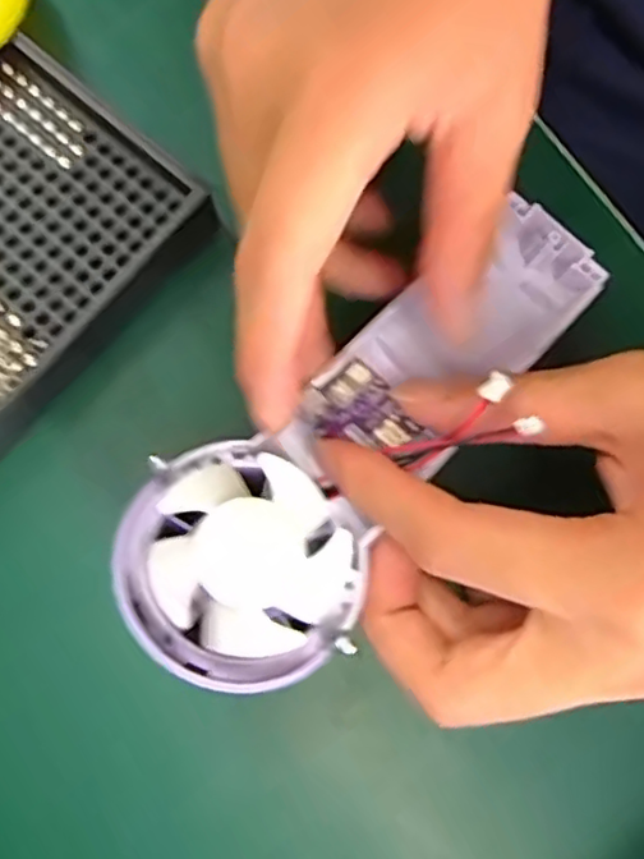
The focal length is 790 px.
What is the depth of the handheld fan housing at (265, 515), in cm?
22.4
